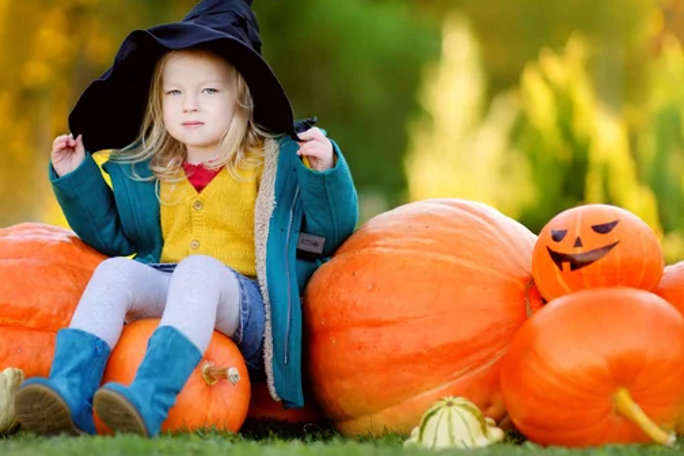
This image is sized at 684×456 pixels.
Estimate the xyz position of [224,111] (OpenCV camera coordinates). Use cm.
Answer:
(-39, -38, 318)

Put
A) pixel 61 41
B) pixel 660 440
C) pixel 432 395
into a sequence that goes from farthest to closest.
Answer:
pixel 61 41 > pixel 432 395 > pixel 660 440

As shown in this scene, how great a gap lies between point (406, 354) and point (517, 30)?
13.2 m

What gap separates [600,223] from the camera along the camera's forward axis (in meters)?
2.73

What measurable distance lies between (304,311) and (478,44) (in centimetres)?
1214

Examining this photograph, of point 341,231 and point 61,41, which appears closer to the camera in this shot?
point 341,231

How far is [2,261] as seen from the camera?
122 inches

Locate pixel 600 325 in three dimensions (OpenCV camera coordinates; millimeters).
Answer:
(665, 249, 2502)

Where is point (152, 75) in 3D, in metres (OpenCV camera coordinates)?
(-0.65, -0.52, 3.28)

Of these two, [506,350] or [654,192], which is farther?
[654,192]

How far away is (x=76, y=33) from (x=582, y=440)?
11430 mm

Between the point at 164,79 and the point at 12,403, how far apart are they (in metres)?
1.15

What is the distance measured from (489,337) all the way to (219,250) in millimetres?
918

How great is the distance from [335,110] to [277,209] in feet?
33.7

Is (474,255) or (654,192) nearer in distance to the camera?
(474,255)

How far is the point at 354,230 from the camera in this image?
3262 millimetres

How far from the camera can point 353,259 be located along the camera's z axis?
3.09 metres

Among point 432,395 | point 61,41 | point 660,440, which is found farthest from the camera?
point 61,41

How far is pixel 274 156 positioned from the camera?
10.5ft

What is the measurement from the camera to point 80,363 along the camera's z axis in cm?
257

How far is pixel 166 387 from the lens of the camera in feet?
8.18

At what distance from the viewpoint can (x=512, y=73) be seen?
15.7 m

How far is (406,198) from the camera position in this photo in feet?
35.7
